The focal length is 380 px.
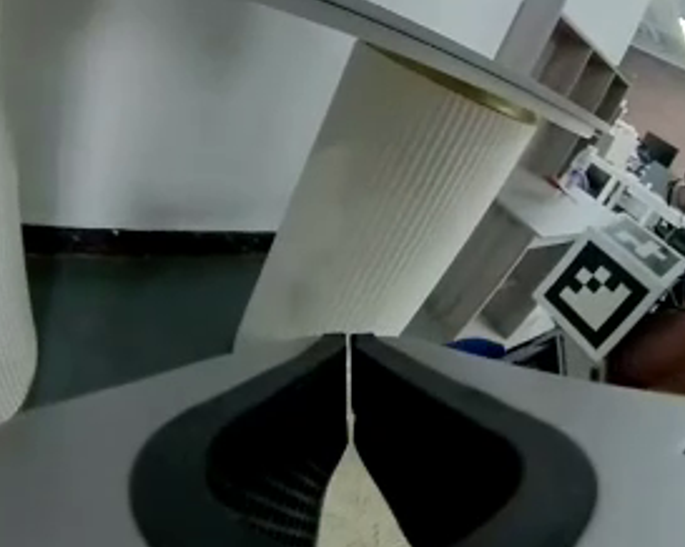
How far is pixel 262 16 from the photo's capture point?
58.2 centimetres

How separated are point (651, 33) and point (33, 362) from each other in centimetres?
552.1

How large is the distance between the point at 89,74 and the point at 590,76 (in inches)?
61.23

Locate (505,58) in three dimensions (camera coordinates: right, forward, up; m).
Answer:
(0.474, 0.898, 0.582)

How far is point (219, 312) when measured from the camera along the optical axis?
931 mm

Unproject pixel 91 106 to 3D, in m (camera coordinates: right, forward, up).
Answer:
(-0.467, 0.571, 0.276)

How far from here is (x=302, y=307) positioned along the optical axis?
64.3cm

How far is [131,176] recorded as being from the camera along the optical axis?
2.373ft

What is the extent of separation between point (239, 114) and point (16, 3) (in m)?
0.466

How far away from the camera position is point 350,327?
643 millimetres

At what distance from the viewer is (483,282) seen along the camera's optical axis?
119.1 centimetres

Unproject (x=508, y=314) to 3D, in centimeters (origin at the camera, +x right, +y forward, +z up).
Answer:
(72.5, 165.8, -20.8)

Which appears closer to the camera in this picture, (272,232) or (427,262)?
(427,262)

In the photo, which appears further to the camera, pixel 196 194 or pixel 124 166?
pixel 196 194

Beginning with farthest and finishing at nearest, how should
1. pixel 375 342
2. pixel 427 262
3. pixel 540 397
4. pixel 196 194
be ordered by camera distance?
1. pixel 196 194
2. pixel 427 262
3. pixel 375 342
4. pixel 540 397

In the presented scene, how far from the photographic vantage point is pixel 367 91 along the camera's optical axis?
1.414ft

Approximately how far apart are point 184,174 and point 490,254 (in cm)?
90.6

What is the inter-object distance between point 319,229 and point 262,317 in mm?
249

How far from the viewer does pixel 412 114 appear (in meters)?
0.408

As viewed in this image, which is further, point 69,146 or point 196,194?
point 196,194

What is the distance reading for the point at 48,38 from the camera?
447 mm

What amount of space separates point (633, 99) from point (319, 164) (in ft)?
16.891

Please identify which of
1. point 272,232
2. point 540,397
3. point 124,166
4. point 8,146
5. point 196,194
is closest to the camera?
point 540,397
